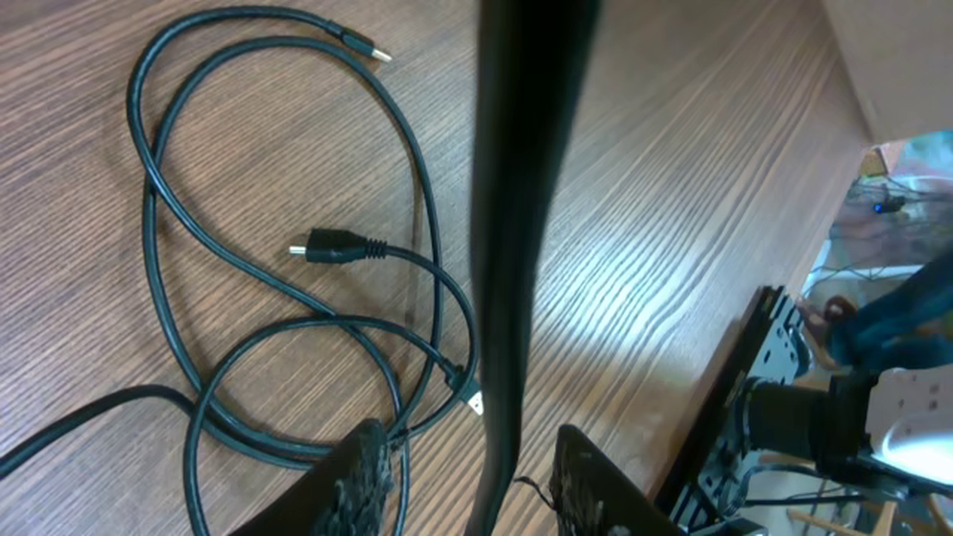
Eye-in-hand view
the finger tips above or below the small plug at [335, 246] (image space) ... below
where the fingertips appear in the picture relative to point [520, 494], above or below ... above
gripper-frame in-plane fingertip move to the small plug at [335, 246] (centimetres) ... 7.5 left / 3.0 down
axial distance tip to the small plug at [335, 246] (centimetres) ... 16.6
